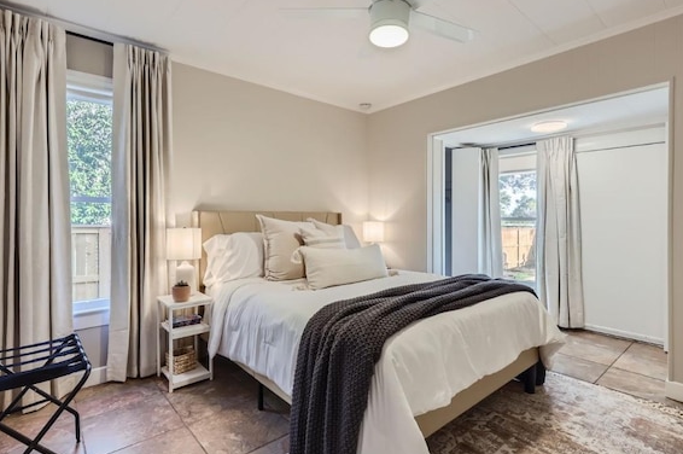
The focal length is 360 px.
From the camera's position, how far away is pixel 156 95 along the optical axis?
2.80 m

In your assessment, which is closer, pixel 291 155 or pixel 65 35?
pixel 65 35

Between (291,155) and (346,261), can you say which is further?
(291,155)

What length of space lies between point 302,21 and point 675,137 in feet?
8.60

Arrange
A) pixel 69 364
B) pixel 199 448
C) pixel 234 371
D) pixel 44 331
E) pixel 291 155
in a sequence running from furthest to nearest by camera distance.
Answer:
pixel 291 155, pixel 234 371, pixel 44 331, pixel 199 448, pixel 69 364

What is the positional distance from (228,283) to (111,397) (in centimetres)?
105

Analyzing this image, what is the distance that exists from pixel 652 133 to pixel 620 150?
0.94 ft

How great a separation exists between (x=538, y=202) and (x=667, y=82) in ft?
6.53

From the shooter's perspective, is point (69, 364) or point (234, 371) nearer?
point (69, 364)

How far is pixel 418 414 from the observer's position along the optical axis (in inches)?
62.7

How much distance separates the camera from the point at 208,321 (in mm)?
2780

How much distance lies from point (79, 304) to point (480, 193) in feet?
14.5

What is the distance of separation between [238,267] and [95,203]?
118 centimetres

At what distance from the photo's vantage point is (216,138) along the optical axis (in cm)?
326

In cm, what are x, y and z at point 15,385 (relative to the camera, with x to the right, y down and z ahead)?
(-133, 64, 149)

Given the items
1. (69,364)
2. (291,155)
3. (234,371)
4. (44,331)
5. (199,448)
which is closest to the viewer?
(69,364)

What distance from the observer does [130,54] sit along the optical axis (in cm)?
269

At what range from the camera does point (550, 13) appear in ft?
7.93

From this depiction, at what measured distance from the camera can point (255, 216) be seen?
3.40 m

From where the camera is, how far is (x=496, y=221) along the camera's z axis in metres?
4.86

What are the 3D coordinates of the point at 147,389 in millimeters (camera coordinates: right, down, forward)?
(-1376, 1149, 2606)

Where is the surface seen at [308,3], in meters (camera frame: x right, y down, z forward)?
(-0.21, -1.43, 2.28)

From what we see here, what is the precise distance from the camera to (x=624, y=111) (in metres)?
3.31
